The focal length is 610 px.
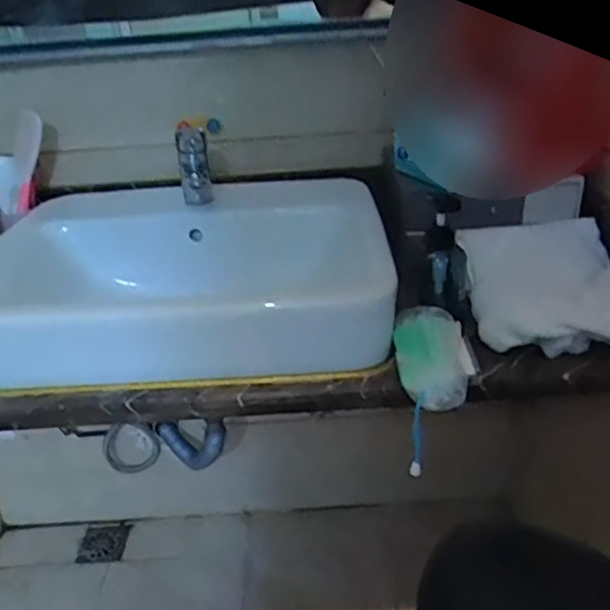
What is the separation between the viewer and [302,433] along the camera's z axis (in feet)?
4.22

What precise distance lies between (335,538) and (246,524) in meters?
0.20

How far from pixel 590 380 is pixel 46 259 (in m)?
0.75

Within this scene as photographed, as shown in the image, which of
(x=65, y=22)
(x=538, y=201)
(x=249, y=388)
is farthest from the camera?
(x=65, y=22)

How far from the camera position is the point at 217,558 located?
1257 millimetres

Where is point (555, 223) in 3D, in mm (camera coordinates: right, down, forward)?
(345, -113, 846)

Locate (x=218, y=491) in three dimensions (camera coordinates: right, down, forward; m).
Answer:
(-0.201, 0.435, 1.428)

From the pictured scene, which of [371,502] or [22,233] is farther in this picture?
[371,502]

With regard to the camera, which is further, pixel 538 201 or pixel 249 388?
pixel 538 201

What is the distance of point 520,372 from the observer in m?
0.68

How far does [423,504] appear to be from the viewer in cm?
135.0

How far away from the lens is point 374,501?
1371 mm

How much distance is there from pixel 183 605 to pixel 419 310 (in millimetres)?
888

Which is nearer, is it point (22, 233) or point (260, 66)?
point (22, 233)

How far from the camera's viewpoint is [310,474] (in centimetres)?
134.9

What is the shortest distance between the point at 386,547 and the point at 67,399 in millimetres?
903

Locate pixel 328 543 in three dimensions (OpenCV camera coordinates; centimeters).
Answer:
(5.1, 51.4, 131.9)

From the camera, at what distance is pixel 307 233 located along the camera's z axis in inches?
31.20

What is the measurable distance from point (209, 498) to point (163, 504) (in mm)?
113

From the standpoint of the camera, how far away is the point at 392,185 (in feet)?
2.92

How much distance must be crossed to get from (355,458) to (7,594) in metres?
0.76

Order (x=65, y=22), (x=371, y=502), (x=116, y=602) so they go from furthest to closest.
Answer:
(x=371, y=502) → (x=116, y=602) → (x=65, y=22)

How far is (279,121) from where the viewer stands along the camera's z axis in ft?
4.24
